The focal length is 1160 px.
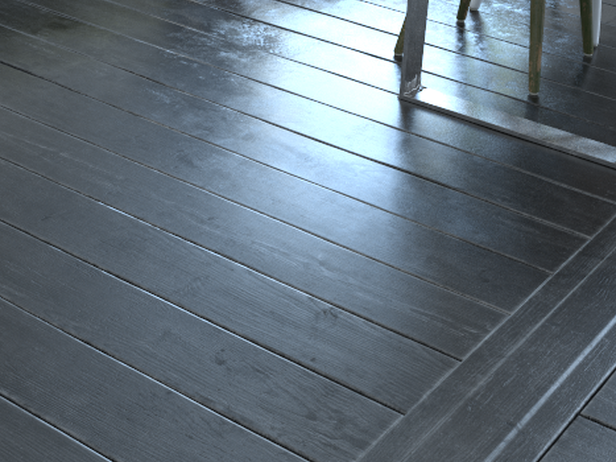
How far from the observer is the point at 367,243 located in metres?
2.23

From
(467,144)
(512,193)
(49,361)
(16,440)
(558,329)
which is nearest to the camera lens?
(16,440)

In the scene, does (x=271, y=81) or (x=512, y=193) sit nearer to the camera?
(x=512, y=193)

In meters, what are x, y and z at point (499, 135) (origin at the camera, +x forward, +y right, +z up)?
(2.68, 0.45, 0.22)

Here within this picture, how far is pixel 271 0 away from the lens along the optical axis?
3428 millimetres

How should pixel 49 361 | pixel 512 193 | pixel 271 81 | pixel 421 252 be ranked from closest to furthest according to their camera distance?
pixel 49 361
pixel 421 252
pixel 512 193
pixel 271 81

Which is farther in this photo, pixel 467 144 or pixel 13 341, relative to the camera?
pixel 467 144

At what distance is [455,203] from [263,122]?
543mm

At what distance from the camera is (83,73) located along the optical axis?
9.43 feet

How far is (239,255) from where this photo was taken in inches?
85.5

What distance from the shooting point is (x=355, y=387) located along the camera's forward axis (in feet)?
6.04

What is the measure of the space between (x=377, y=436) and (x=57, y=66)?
154 cm

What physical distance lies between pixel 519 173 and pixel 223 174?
25.2 inches

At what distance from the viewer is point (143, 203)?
2324 mm

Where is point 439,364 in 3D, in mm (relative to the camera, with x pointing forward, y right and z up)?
(1904, 215, -217)

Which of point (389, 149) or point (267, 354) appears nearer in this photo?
point (267, 354)

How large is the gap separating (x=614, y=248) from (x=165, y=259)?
861 millimetres

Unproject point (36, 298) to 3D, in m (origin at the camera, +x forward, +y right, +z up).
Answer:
(2.02, -0.47, -0.12)

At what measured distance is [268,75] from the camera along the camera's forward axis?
2.93 metres

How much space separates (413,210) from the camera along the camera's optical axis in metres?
2.35

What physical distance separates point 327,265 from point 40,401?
1.98 ft

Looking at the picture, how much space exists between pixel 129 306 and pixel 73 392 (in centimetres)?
24

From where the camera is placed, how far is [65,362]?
187 cm
